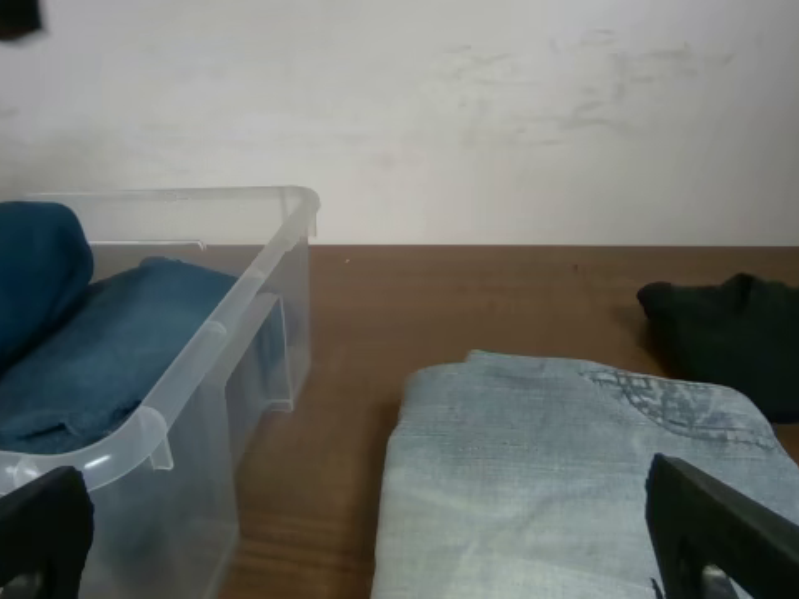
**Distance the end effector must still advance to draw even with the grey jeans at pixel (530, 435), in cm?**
Approximately 14.9 centimeters.

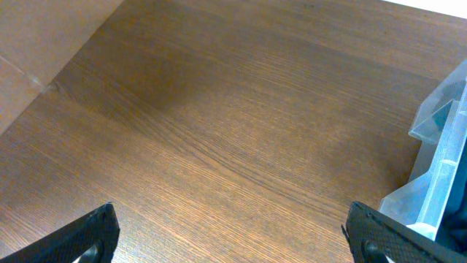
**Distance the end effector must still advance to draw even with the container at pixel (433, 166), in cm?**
Approximately 9.3 centimeters.

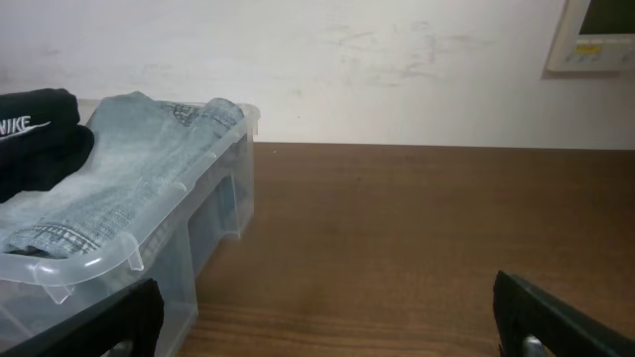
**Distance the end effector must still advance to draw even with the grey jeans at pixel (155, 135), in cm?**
Approximately 25.1 centimeters.

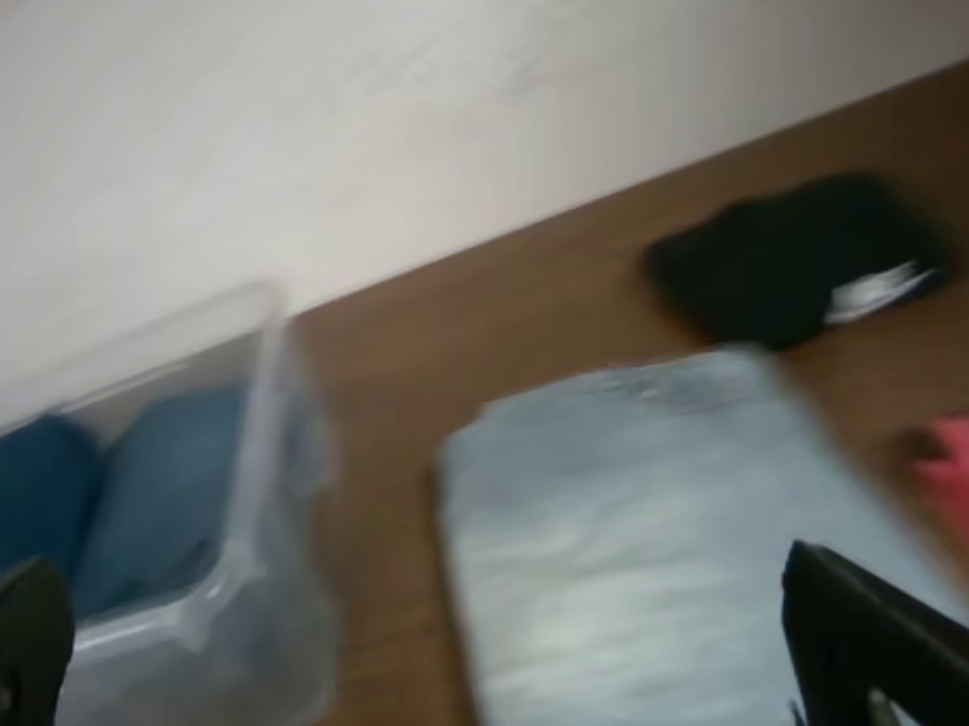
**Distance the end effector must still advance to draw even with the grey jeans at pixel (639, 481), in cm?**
Approximately 22.6 centimeters.

